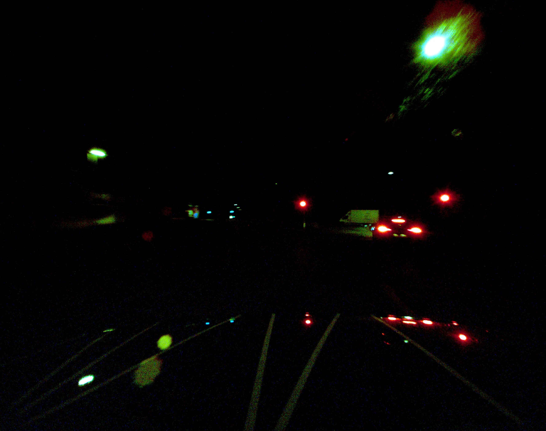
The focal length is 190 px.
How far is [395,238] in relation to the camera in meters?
8.36

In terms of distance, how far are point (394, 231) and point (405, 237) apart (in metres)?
0.49

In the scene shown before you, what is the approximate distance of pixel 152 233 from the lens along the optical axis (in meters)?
15.8

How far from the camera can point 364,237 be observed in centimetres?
1839

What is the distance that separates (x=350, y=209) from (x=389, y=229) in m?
40.9

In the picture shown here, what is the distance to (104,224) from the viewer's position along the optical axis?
16.2 m

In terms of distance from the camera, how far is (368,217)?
3258cm

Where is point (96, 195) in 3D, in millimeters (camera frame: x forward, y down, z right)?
(15193, -1737, -14061)

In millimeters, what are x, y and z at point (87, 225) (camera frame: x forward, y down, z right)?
(13573, 524, -13226)

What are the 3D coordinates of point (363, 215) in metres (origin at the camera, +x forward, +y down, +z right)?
(32.95, -0.37, 15.45)

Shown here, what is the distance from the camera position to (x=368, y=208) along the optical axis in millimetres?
45416

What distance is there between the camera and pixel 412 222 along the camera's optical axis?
1640 inches

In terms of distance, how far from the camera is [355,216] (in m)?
33.8

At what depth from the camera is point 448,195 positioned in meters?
56.3
